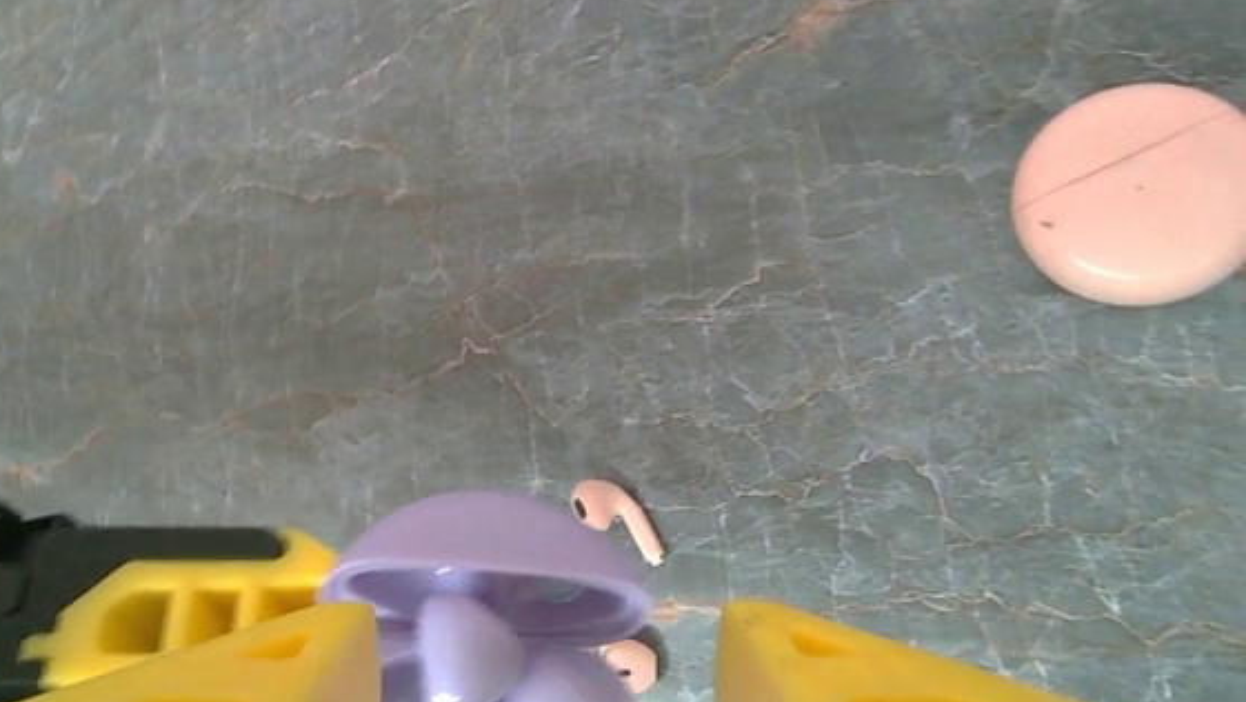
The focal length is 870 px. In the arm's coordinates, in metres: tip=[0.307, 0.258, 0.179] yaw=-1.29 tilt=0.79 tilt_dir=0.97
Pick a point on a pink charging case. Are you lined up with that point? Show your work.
Pink charging case: pixel (1136, 198)
Going straight down, the gripper lands at: (877, 510)
Error right in the image ≈ 0.062 m
Error up in the image ≈ 0.071 m
Image right, in the arm's axes = (cos(yaw), sin(yaw)) = (cos(-1.29), sin(-1.29)) = (0.277, -0.961)
Image up, in the arm's axes = (-sin(yaw), cos(yaw)) = (0.961, 0.277)
Move = error right * image right + error up * image up = 0.062 * (0.277, -0.961) + 0.071 * (0.961, 0.277) = (0.085, -0.040) m
Goal = tip + move = (0.307, 0.258) + (0.085, -0.040) = (0.392, 0.218) m
Length of the move = sqrt(0.085^2 + (-0.040)^2) = 0.094 m
Lined up (within 0.02 m)? 0.094 >= 0.02, so no
